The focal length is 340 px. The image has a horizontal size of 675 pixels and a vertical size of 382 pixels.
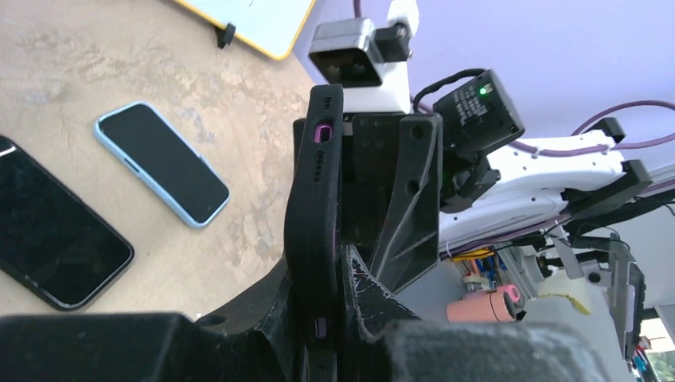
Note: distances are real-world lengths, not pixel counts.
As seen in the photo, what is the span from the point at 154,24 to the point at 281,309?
0.52 m

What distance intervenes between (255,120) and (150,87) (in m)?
0.16

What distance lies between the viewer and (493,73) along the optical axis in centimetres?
26.7

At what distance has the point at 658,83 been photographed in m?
0.58

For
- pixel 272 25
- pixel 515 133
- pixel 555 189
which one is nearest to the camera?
pixel 515 133

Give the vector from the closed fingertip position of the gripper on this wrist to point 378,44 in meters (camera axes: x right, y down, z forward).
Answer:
(0.030, -0.116, 0.060)

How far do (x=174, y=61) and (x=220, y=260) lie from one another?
0.916 feet

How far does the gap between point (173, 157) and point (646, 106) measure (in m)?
0.78

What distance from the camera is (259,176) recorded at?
0.51m

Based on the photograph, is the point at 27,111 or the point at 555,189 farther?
the point at 555,189

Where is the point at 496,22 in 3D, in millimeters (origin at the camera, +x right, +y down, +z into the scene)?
(273, -305, 603)

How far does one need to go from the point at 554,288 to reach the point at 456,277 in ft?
5.63

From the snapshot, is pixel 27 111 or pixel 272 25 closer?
pixel 27 111

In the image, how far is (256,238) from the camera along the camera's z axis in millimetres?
458

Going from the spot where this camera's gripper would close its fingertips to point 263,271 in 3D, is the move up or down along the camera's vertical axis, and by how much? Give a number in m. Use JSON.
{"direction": "down", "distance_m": 0.076}

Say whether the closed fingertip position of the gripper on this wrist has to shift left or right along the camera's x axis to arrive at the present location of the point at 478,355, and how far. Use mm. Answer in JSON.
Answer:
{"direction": "right", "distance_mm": 20}

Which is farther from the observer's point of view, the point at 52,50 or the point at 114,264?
the point at 52,50

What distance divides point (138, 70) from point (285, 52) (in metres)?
0.28

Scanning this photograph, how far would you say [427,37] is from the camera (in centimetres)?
65.1

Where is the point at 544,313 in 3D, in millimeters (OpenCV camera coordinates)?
(1423, 842, 2385)

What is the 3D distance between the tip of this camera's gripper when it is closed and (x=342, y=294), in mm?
53

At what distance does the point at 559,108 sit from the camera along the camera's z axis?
647mm

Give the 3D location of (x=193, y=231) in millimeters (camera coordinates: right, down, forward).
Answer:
(-171, 43, 390)

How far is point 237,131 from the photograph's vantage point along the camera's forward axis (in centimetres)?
50.5

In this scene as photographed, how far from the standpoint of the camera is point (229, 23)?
533 millimetres

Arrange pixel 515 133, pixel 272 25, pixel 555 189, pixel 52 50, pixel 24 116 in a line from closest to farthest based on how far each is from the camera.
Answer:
pixel 515 133 → pixel 24 116 → pixel 52 50 → pixel 555 189 → pixel 272 25

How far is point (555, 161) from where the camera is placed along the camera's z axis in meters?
0.39
